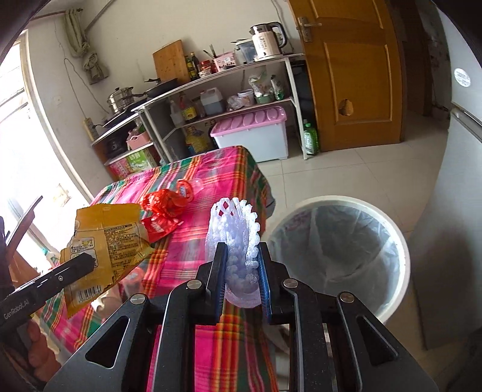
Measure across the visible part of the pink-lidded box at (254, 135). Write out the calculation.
Real size: about 48.2 cm
Opposite edges: (215, 141), (286, 131)
Size in the image = sqrt((286 - 215)^2 + (141 - 131)^2) = 72 px
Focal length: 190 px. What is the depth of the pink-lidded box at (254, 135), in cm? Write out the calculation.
Distance = focal length * real size / size in the image = 190 * 48.2 / 72 = 127.2 cm
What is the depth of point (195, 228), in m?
0.294
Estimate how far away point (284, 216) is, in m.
0.310
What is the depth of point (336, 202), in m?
0.303
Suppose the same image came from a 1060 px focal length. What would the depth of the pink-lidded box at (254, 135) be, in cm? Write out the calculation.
Distance = focal length * real size / size in the image = 1060 * 48.2 / 72 = 709.6 cm
